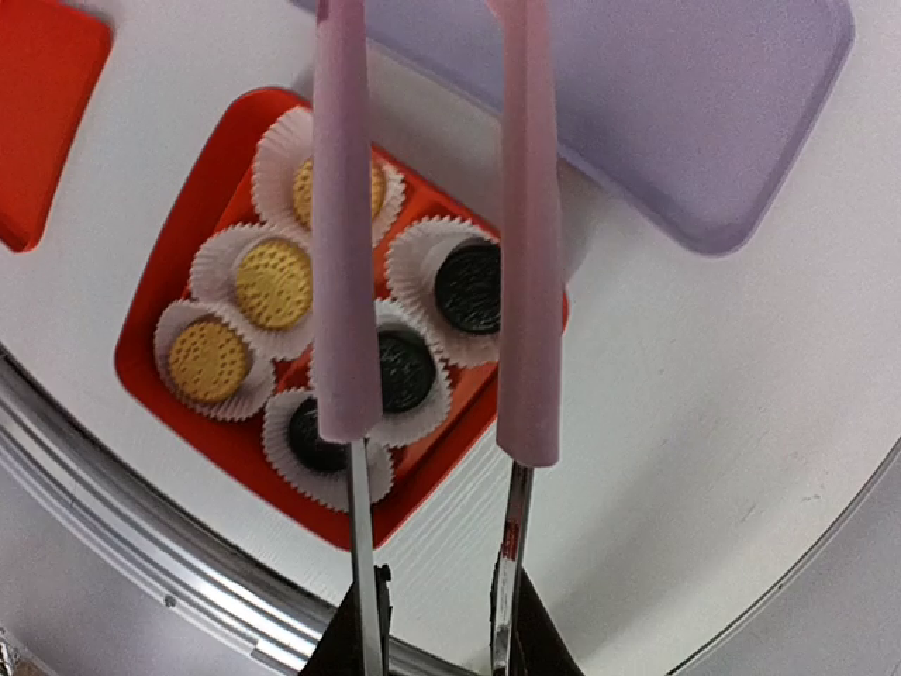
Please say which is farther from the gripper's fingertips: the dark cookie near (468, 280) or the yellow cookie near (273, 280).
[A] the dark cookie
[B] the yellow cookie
[B]
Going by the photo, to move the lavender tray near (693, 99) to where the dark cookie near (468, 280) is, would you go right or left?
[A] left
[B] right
[A]
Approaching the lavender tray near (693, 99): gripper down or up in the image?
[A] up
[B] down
[A]
